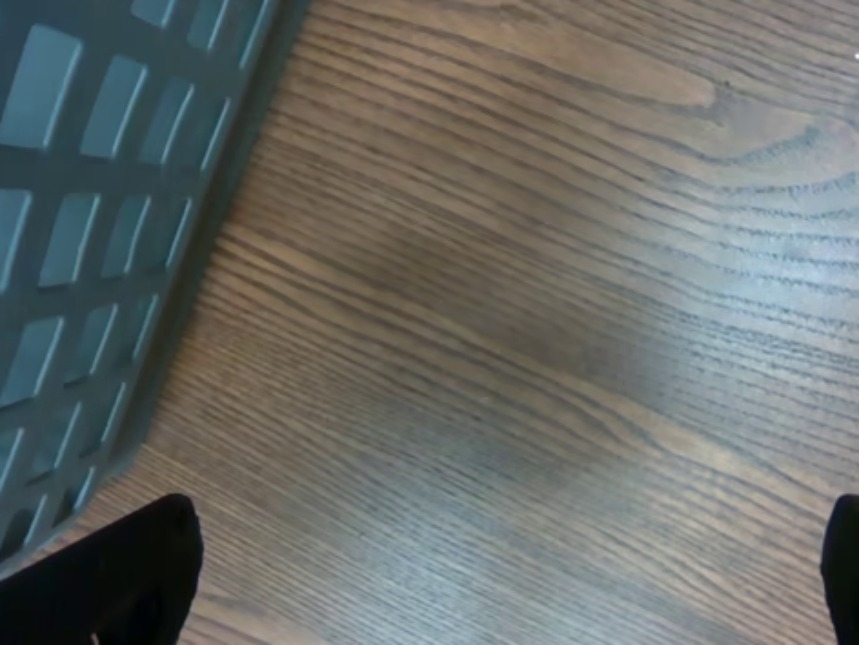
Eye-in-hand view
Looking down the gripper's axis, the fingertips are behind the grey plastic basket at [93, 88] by 3.2 in.
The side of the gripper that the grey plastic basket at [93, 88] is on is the left.
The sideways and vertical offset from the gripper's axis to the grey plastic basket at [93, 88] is 3.9 in left and 2.4 in up.
